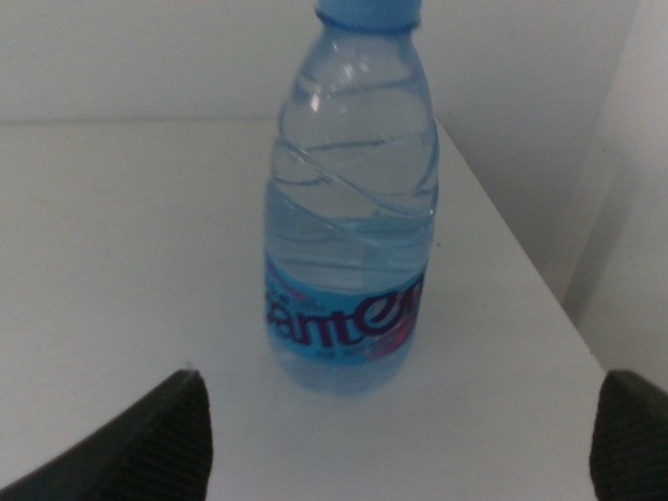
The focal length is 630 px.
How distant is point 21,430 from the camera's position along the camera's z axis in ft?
0.787

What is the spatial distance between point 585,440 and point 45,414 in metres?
0.213

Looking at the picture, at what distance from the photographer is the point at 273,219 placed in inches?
8.55

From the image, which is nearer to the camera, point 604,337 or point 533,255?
point 604,337

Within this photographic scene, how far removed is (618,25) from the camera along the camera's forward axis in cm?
44.9

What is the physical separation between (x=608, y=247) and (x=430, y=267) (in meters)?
0.230

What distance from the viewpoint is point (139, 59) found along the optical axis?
42.2 cm

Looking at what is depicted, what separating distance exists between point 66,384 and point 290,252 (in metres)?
0.114

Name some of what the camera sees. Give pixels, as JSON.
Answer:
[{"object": "upright clear blue-labelled water bottle", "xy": [347, 208]}]

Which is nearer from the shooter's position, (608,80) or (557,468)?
(557,468)

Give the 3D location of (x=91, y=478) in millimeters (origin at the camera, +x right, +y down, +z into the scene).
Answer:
(-30, 28, 80)

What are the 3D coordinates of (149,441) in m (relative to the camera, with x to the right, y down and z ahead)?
(-0.026, 0.027, 0.091)

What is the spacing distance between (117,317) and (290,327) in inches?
3.76

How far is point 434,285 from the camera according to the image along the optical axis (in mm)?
318

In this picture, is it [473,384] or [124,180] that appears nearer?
[473,384]

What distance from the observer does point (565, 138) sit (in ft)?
1.647

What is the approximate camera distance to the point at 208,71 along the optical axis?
433 millimetres

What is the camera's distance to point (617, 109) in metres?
0.469
